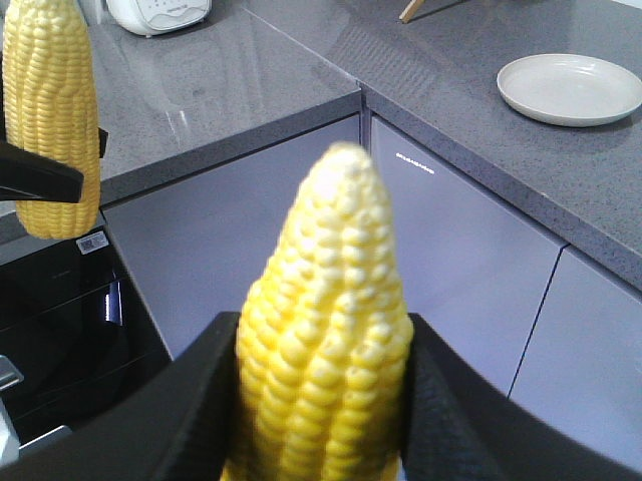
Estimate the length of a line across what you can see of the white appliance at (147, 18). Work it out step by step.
Physical size ≈ 18.5 cm
Opposite edges: (114, 18), (204, 18)
Apparent size = 204 - 114 = 90 px
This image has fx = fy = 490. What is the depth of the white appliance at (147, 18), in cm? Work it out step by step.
Depth = focal length * physical size / apparent size = 490 * 18.5 / 90 = 100.7 cm
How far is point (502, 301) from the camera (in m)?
0.765
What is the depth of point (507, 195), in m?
0.669
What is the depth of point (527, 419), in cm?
7.6
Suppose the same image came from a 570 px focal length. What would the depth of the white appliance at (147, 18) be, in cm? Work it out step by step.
Depth = focal length * physical size / apparent size = 570 * 18.5 / 90 = 117.2 cm
